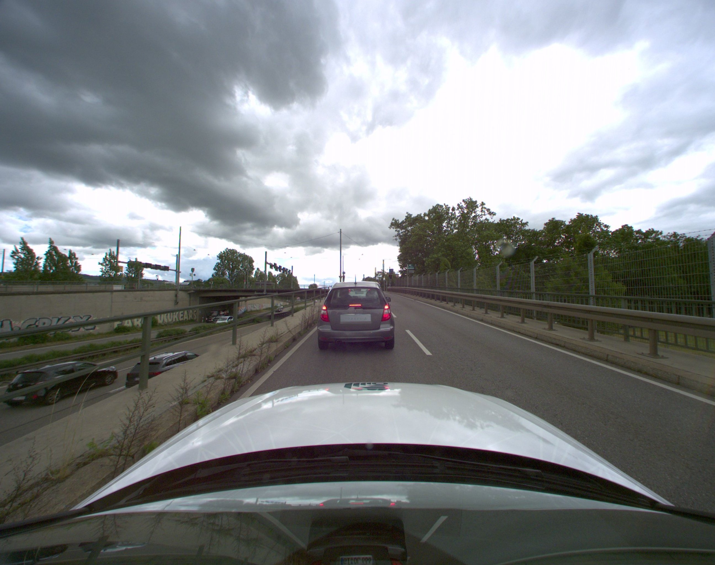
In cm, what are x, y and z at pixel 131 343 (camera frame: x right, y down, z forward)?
(-1952, 522, 2261)

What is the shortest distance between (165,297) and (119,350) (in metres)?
29.8

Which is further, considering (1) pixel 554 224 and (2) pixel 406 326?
(1) pixel 554 224

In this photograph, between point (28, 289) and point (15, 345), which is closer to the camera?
point (15, 345)

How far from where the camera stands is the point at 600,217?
55.5 meters

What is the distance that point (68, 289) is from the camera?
37240mm

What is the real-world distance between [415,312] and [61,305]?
40794 mm

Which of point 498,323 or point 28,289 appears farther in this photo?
point 28,289

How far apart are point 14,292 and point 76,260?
44.0ft

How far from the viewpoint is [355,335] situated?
5.68 metres

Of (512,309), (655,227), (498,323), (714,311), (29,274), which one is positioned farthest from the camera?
(655,227)

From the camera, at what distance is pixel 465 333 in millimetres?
7937

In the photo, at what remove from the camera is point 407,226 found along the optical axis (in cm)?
3999

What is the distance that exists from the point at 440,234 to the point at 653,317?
37251mm

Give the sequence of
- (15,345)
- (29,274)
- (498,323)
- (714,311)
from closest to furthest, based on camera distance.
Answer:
(714,311) < (498,323) < (15,345) < (29,274)

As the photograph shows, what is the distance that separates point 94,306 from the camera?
3434cm

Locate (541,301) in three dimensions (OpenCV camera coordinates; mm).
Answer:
(5235, 589, 7828)

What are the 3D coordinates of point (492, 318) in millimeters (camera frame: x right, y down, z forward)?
(4905, 1388, 10080)

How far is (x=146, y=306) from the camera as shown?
4286 centimetres

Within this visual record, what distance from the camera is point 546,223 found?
63325 millimetres

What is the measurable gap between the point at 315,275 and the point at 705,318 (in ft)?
178

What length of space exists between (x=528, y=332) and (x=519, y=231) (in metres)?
56.0

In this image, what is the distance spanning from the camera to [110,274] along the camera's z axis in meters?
48.6
